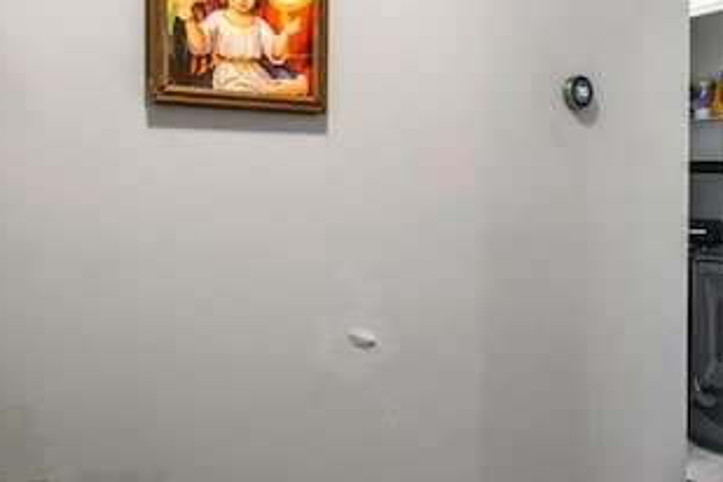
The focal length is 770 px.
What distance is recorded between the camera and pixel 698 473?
11.7 ft

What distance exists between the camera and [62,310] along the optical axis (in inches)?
52.9

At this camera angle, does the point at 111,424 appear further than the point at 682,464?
No

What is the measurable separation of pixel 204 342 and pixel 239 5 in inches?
25.0

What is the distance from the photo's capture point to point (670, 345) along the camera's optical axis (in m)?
2.13

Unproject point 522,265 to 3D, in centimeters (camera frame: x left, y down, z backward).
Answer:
(-39, 6, -182)

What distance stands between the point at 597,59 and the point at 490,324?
29.2 inches

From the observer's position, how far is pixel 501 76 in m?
1.76

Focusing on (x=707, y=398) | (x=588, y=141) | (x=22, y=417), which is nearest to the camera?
(x=22, y=417)

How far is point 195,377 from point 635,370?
1.21 metres

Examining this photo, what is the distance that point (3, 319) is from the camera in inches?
51.3

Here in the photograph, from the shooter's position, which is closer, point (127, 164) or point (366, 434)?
point (127, 164)

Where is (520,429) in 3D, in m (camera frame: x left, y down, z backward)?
(-0.38, 0.45, -1.85)

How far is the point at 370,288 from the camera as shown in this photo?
1.63m

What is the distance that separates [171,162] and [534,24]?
0.94 metres

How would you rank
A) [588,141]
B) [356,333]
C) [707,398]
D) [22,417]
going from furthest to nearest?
[707,398], [588,141], [356,333], [22,417]

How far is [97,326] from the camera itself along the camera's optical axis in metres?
1.37

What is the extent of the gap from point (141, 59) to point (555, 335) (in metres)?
1.16

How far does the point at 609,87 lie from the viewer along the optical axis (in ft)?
6.41

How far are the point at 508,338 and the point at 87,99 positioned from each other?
1.06 meters

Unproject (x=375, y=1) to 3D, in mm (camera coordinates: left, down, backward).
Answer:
(-31, -507, -1588)

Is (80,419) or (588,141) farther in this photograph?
(588,141)

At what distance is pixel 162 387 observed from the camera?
1433 mm
